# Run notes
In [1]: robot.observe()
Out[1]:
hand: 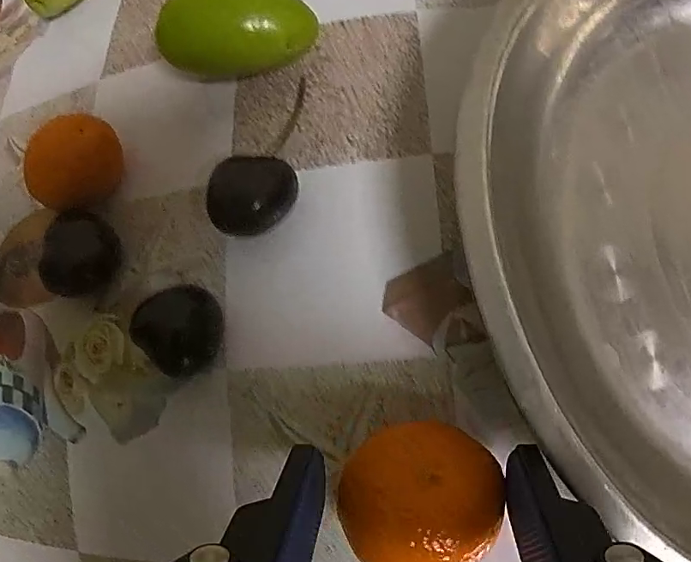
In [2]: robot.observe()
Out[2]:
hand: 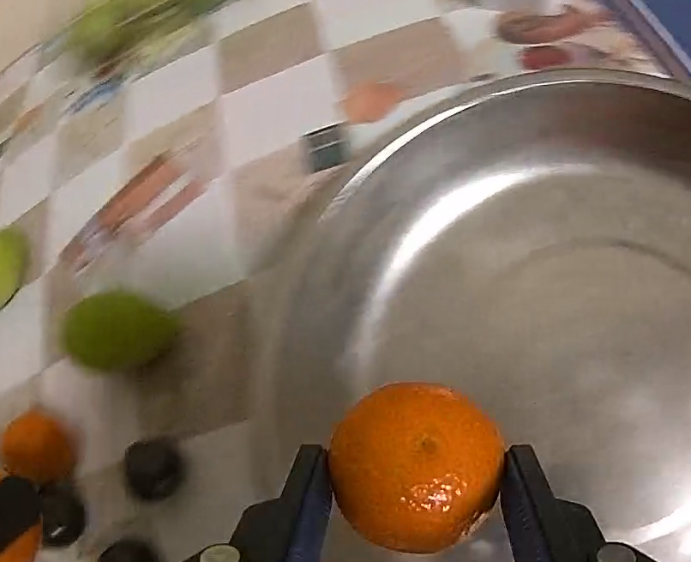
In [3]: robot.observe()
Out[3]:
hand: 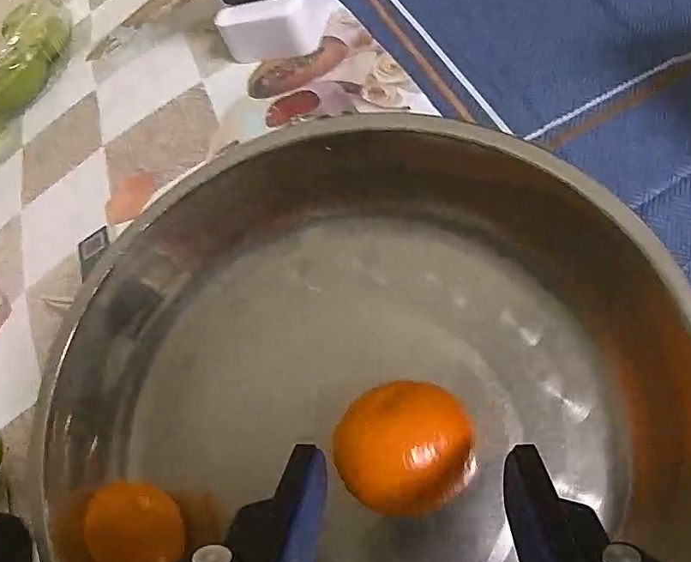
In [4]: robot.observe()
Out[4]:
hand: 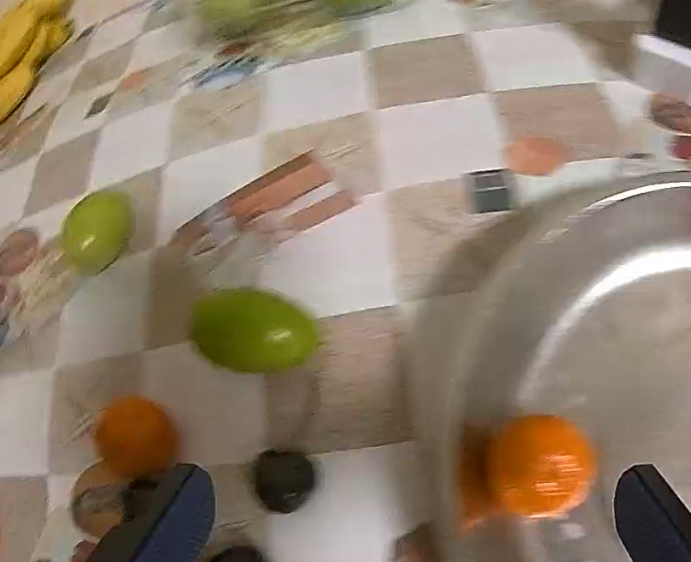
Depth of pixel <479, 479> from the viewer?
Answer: 0.171 m
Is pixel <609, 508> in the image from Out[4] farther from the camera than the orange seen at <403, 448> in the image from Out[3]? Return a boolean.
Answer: true
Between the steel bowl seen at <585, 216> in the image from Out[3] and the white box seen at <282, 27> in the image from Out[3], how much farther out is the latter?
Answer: 0.089 m
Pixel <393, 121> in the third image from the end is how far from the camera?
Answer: 0.239 m
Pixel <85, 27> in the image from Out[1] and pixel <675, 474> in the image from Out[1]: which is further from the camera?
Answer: pixel <85, 27> in the image from Out[1]
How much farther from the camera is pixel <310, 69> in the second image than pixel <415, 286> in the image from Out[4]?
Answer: 0.040 m
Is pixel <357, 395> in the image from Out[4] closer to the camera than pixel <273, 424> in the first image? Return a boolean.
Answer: false
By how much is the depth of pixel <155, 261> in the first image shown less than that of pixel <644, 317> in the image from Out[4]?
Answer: 0.028 m
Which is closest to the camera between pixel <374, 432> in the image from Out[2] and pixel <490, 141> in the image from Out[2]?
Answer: pixel <374, 432> in the image from Out[2]
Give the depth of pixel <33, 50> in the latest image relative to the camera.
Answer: 0.422 m
